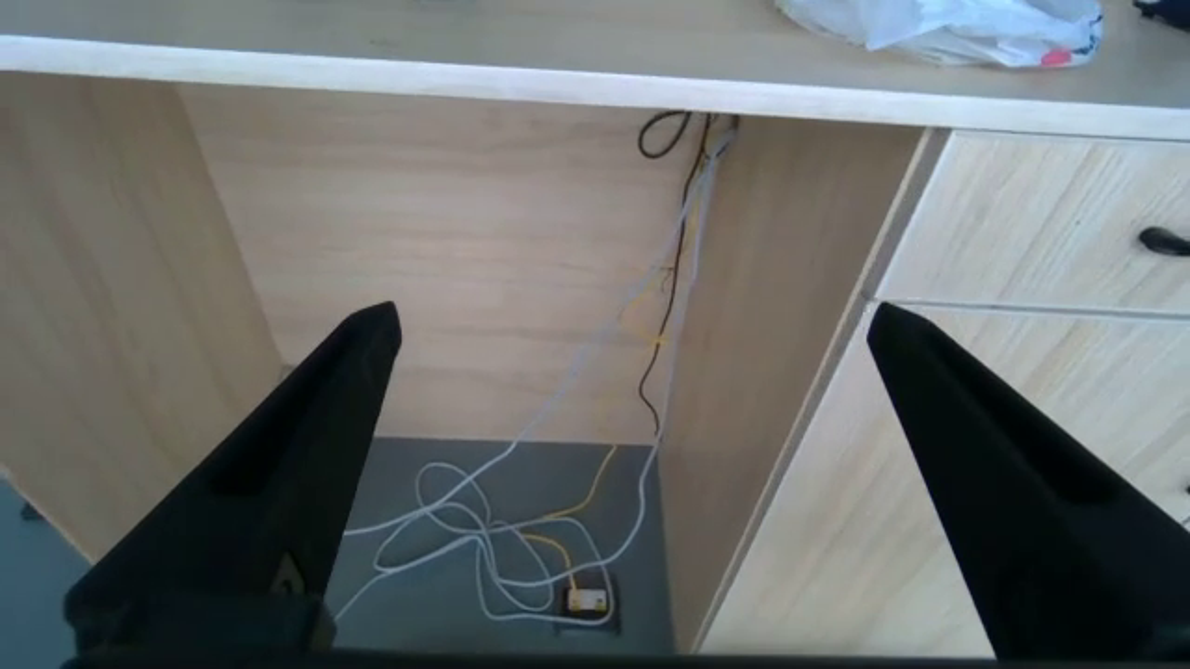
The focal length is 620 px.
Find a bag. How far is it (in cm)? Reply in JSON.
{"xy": [1018, 34], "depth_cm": 34.8}
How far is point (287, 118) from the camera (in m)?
0.85
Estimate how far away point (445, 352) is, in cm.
113.3
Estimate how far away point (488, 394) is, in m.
1.21
